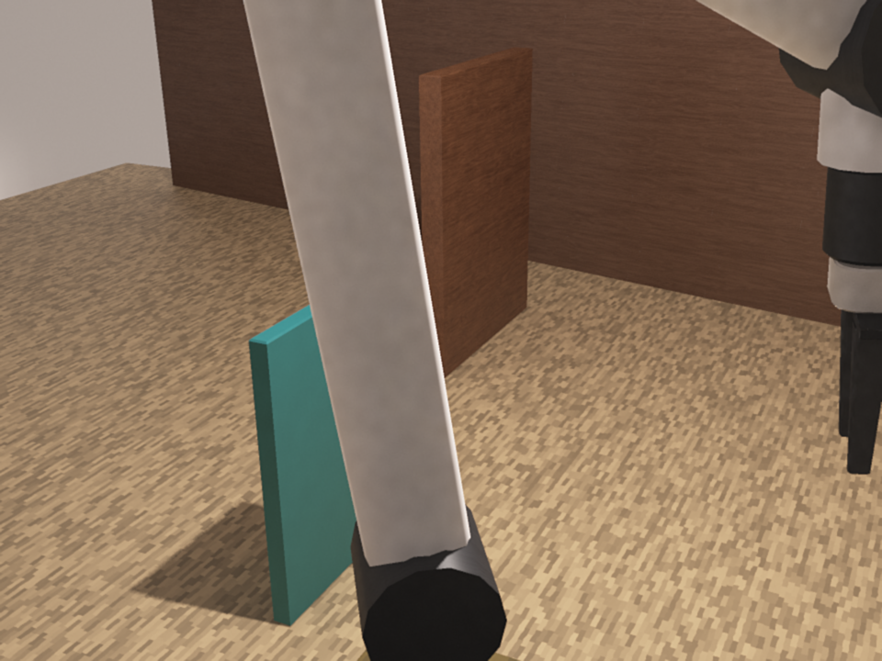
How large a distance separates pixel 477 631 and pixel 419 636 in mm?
35

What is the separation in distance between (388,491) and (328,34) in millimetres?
254

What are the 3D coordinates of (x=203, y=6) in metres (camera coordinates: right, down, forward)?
(-1.243, -1.694, 5.305)

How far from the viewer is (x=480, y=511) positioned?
2.65 metres

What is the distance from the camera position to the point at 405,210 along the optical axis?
0.53m

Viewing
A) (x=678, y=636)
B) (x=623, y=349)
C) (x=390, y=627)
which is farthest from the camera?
(x=623, y=349)

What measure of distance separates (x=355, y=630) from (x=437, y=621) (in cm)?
170.2

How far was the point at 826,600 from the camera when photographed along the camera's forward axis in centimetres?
229.5

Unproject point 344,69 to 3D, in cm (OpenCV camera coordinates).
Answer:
(-4.6, -12.6, 48.7)

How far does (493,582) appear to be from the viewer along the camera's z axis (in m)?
0.61

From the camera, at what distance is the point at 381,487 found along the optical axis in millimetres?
580

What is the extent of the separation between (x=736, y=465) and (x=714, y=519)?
29.9 centimetres

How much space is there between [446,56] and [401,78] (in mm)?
279

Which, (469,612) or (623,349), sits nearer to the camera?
(469,612)

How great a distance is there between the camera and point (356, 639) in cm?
219.2

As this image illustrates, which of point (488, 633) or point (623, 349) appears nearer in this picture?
point (488, 633)

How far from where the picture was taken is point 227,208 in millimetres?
5435

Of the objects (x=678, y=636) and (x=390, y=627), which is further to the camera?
(x=678, y=636)

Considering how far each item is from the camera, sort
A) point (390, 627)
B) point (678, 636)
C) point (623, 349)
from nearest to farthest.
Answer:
point (390, 627) < point (678, 636) < point (623, 349)

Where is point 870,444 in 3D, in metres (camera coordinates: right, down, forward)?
(0.263, 0.070, 0.621)

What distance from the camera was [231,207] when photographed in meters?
5.47

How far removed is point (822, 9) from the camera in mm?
521

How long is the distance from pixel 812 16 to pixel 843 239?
0.14 metres
